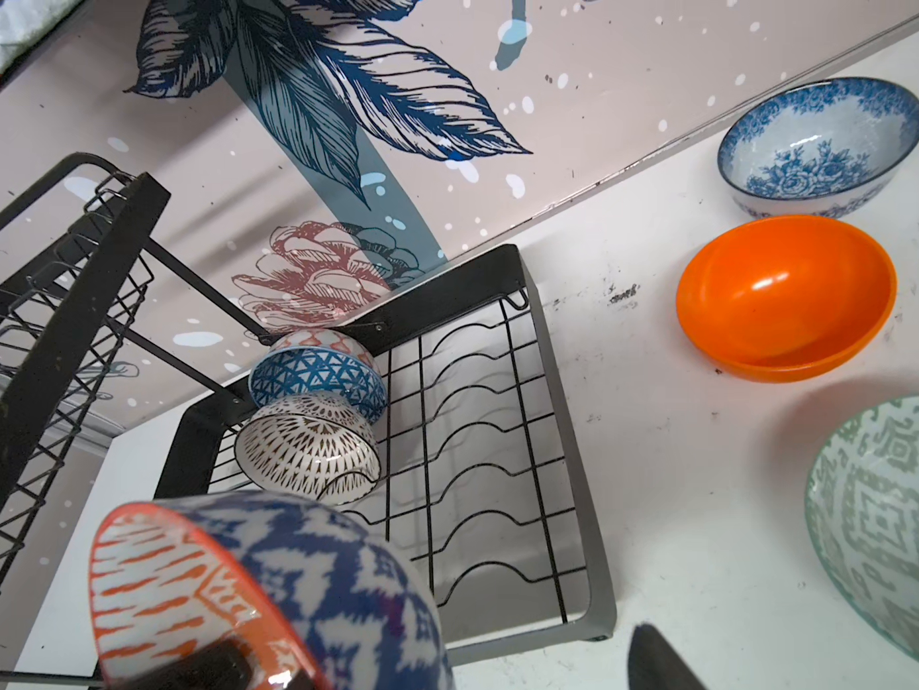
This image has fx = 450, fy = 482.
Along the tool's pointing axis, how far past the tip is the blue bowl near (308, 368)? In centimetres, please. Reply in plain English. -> The fingertips would draw level with the blue bowl near (308, 368) after a forward move of 27.6 cm.
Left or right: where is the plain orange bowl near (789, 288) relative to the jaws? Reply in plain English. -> To reach the plain orange bowl near (789, 288), the hand has to go right.
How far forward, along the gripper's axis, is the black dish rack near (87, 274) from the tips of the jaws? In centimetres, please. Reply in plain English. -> The fingertips would draw level with the black dish rack near (87, 274) after a forward move of 17.5 cm.
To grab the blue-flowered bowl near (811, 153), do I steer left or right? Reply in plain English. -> To reach the blue-flowered bowl near (811, 153), the hand has to go right.
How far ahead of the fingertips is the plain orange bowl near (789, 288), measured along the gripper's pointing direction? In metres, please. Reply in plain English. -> Along where the gripper points, the separation between its tips and the plain orange bowl near (789, 288) is 0.233 m.
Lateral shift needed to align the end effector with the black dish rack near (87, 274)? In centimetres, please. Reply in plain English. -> Lining my fingers up with the black dish rack near (87, 274) takes a sideways move of 21.9 cm left.
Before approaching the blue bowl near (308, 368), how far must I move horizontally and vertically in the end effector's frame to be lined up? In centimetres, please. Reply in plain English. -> To line the gripper up with the blue bowl near (308, 368) in its own frame, it should move 15.6 cm left and 6.1 cm down.
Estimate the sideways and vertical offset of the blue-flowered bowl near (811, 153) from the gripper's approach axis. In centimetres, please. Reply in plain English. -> The sideways and vertical offset from the gripper's axis to the blue-flowered bowl near (811, 153) is 25.1 cm right and 8.8 cm up.
